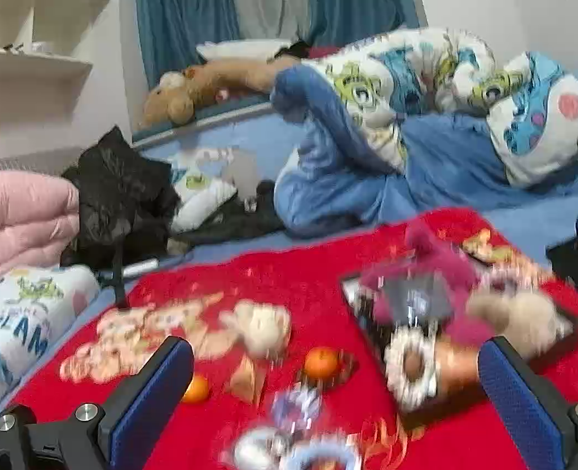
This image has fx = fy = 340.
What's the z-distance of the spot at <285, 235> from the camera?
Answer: 43.5 inches
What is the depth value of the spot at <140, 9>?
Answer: 60.6 inches
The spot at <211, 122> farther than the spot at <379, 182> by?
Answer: 18.5 inches
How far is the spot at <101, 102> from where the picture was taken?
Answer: 60.1 inches
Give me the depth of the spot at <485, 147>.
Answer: 33.8 inches
